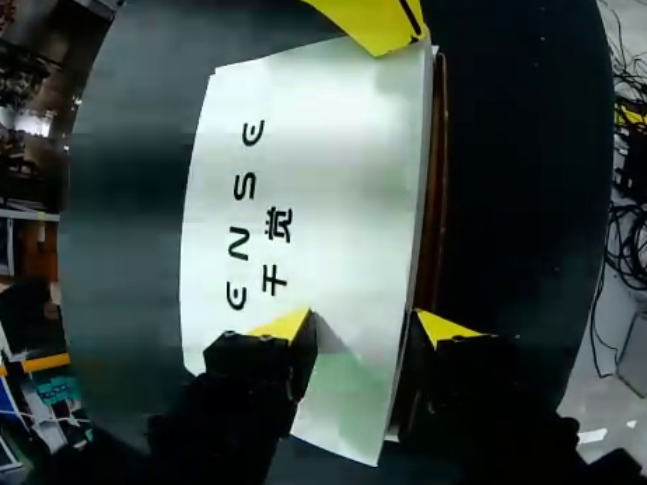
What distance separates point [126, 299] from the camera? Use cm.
26.7 cm.
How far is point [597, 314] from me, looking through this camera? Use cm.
I'd say 57.2 cm.
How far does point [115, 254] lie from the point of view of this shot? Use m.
About 0.272 m.
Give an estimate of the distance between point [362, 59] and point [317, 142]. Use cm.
I'd say 3.9 cm.
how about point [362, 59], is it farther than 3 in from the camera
Yes
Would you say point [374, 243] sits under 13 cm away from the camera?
Yes
